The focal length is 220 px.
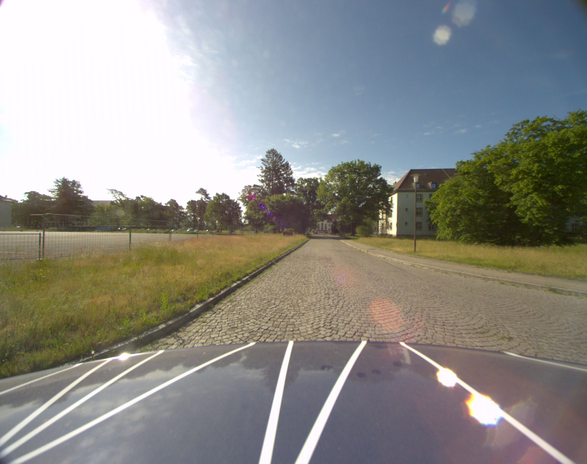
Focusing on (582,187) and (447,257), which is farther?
(582,187)

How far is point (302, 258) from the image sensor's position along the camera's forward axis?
44.7 feet

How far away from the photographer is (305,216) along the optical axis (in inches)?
2173

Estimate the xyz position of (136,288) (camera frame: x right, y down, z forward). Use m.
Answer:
(-3.39, 1.22, 4.62)

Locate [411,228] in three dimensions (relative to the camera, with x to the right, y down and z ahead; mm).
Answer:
(29197, -928, 53794)

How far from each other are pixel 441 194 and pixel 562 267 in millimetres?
17917

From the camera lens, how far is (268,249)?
47.4ft

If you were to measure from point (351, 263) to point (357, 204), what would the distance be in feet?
112

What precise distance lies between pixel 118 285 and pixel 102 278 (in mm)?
1340

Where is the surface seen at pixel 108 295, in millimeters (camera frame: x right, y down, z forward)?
(-3917, 1342, 4536)

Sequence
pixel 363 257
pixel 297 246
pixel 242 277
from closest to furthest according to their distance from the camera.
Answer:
pixel 242 277 < pixel 363 257 < pixel 297 246

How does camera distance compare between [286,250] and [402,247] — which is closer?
[286,250]

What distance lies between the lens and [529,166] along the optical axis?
17.2 m

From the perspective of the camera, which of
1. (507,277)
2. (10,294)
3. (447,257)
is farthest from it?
(447,257)

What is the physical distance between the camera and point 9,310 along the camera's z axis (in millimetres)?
3574

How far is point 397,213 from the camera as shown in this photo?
180 ft

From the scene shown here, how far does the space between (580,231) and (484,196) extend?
23.3 ft

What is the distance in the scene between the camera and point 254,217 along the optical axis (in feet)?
183

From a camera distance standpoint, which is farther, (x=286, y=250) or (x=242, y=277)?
(x=286, y=250)

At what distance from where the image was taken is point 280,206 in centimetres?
5444

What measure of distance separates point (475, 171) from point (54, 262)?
3029 centimetres

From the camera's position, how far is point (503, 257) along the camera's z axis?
9.56 meters

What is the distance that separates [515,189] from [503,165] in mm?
2896
